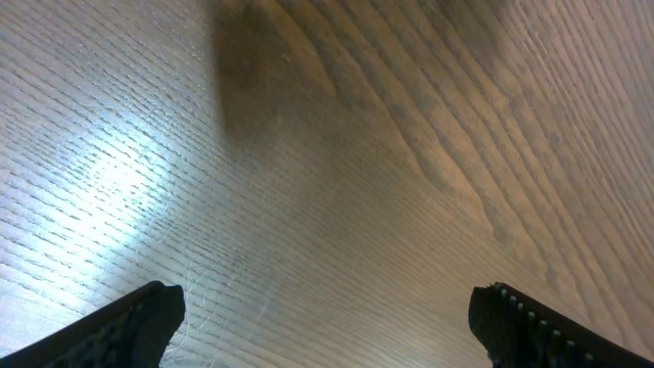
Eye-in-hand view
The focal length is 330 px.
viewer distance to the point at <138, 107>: 16 cm
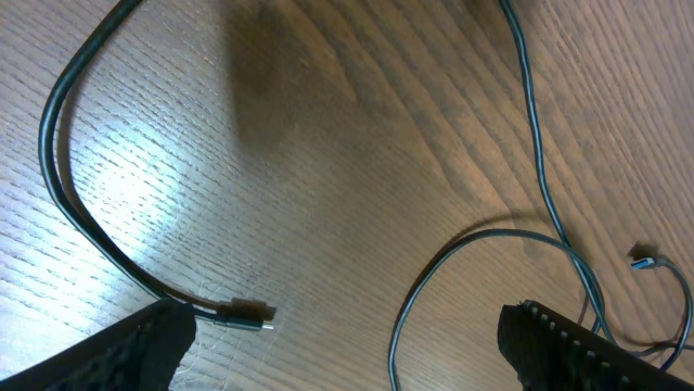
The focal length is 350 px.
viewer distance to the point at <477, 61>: 19 cm
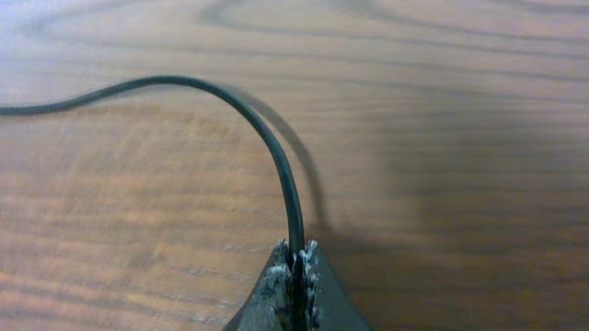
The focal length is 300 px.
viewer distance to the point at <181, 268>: 11 cm
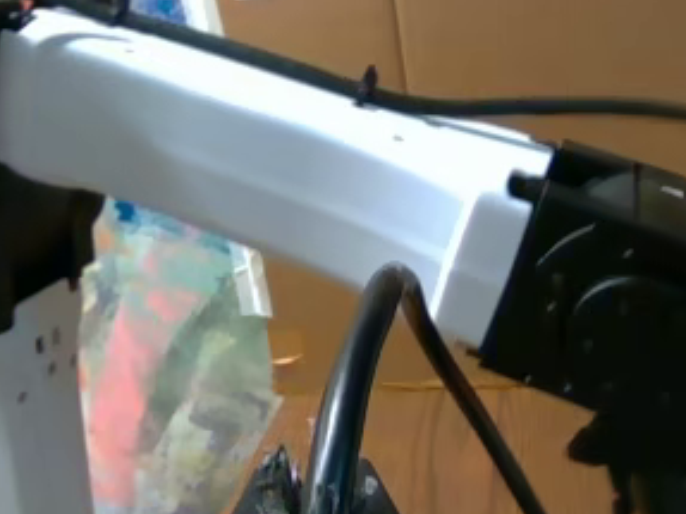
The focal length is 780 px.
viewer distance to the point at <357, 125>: 23 cm
